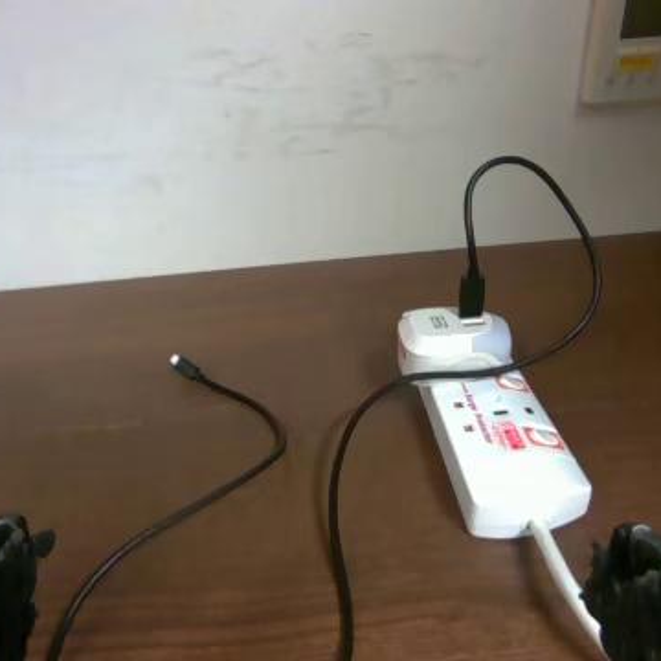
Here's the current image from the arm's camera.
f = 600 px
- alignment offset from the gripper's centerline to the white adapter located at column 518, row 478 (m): right: 0.098, then down: 0.124
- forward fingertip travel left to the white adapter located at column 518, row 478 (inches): 6.8
